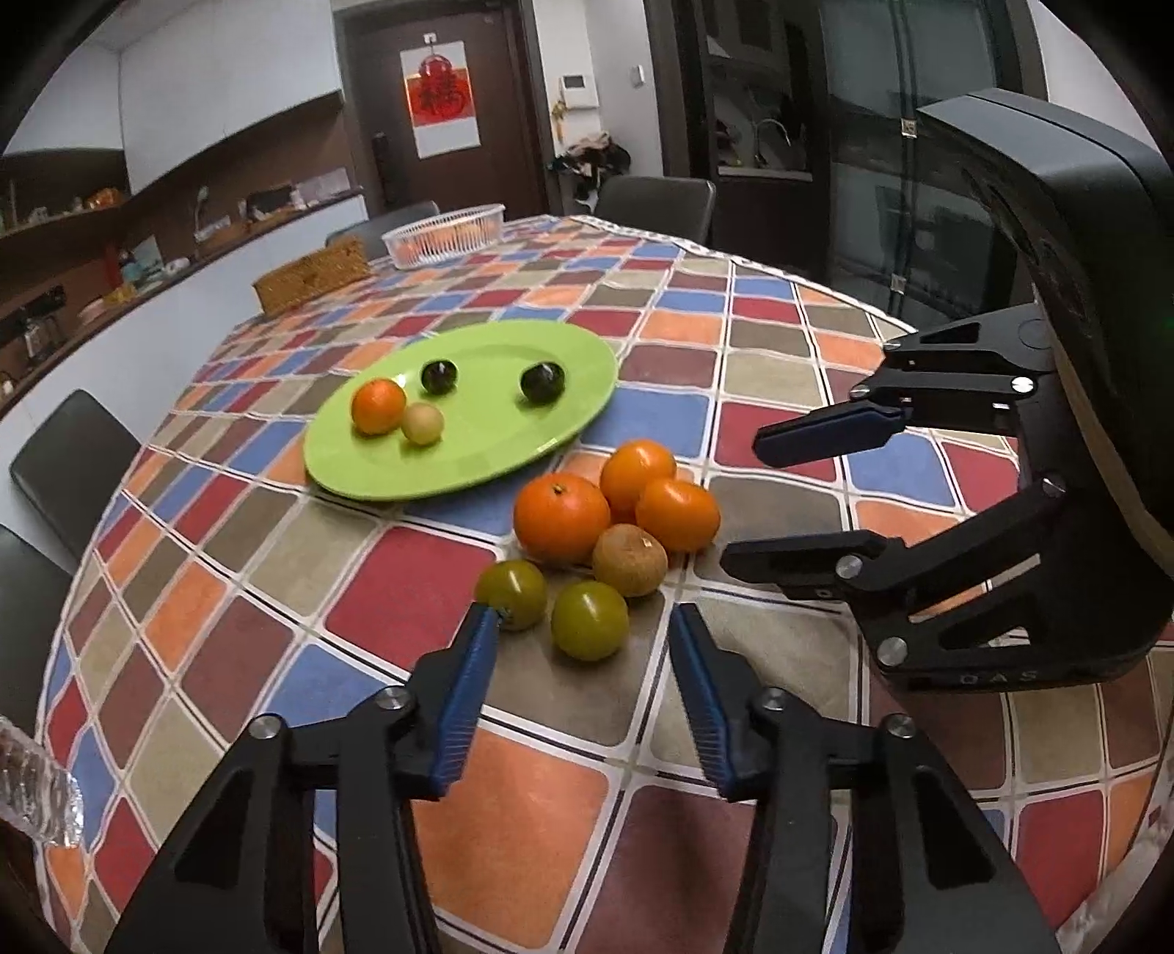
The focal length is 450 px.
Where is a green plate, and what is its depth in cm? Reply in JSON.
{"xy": [495, 432], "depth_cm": 27.0}
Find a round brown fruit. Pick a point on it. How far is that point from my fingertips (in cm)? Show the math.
Where the fingertips would meet: pixel (581, 616), depth: about 13.1 cm
Round brown fruit: pixel (629, 558), depth: about 16.4 cm
Forward = object depth - fingertip depth = 16.4 - 13.1 = 3.3 cm
Right of the fingertips: about 1.8 cm
Down from the fingertips: about -1.3 cm
Distance = sqrt(forward^2 + right^2 + down^2) = sqrt(3.3^2 + 1.8^2 + (-1.3)^2) = 4.0 cm
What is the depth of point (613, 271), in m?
0.54
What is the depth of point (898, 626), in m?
0.08
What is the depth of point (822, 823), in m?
0.04
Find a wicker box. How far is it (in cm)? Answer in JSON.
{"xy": [340, 263], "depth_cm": 75.2}
